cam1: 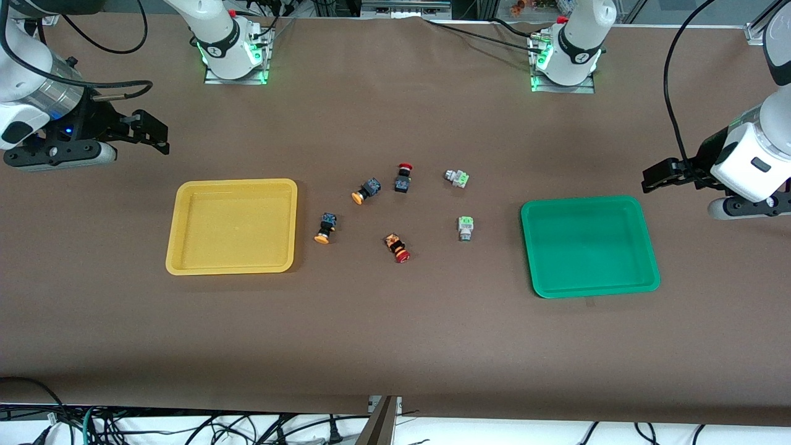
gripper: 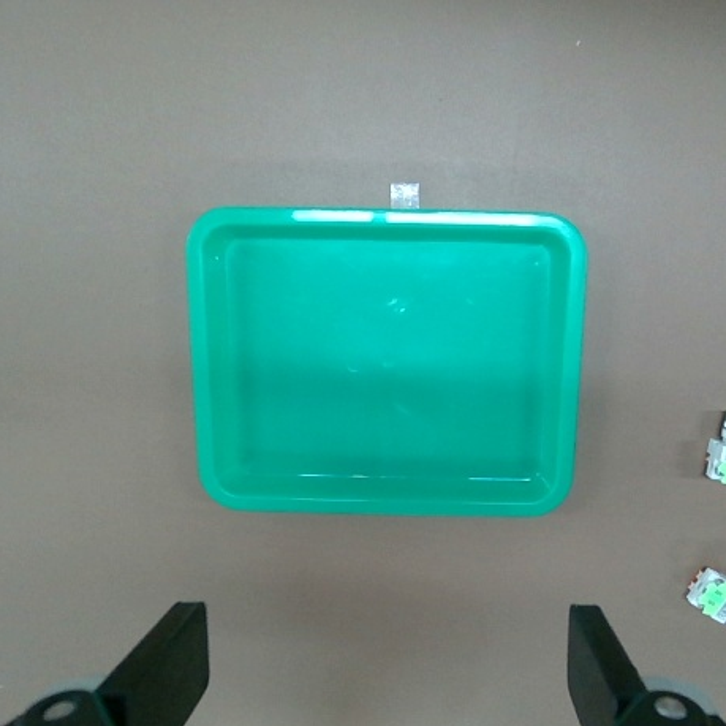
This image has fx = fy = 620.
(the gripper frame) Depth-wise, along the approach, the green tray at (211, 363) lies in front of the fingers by 14.5 inches.
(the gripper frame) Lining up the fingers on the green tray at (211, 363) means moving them 7.0 inches to the left and 2.0 inches up.
